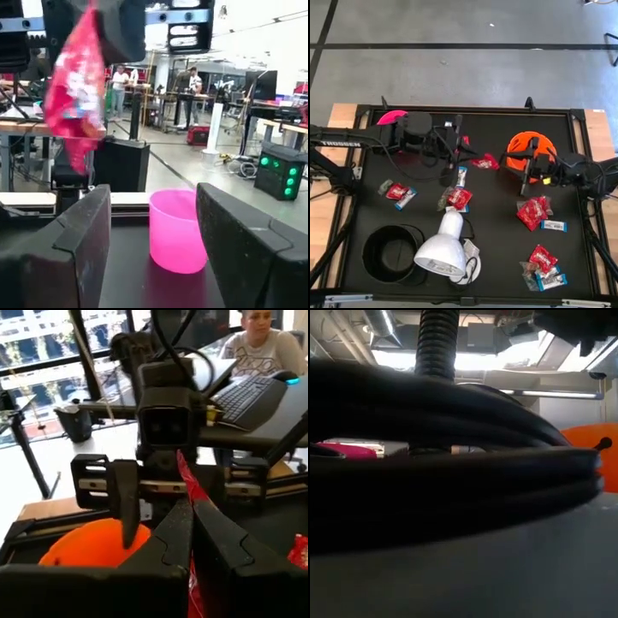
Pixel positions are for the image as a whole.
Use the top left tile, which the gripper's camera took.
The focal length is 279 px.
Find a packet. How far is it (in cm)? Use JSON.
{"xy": [75, 86], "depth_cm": 10.8}
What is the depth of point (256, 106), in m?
3.967
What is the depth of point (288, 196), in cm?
326.5
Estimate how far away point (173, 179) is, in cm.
362.9
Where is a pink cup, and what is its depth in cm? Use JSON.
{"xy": [176, 231], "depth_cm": 48.5}
